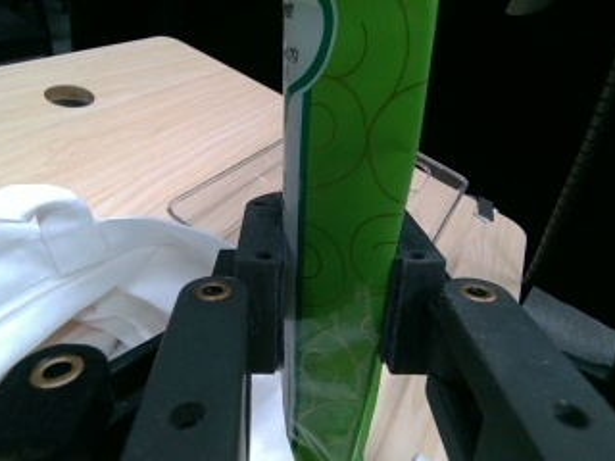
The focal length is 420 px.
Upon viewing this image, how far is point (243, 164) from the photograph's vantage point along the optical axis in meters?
0.45

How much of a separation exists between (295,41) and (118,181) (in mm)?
347

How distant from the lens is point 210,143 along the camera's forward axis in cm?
46.0

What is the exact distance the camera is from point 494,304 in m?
0.07

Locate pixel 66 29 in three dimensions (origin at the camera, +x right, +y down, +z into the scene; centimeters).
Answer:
(-69.7, -58.1, 116.6)

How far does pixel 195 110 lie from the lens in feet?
1.65

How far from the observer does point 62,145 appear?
1.247 ft

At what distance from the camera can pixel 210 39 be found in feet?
4.18

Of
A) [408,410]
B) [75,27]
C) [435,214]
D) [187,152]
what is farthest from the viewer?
[75,27]

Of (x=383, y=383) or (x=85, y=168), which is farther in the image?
(x=85, y=168)

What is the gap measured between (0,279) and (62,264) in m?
0.03

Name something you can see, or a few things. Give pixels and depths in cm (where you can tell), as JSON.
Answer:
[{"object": "clear plastic tray", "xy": [214, 189]}, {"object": "tote bag", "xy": [2, 279], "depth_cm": 18.5}, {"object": "packet", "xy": [348, 193], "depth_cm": 7.6}]

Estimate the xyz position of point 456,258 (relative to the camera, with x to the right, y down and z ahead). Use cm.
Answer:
(15.6, 2.9, 44.3)

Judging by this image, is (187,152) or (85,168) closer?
(85,168)

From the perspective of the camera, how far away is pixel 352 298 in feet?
0.28

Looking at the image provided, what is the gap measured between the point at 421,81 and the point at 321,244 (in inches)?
1.33

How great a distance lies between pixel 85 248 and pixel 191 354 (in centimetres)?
16.7

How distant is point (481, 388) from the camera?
0.06 meters
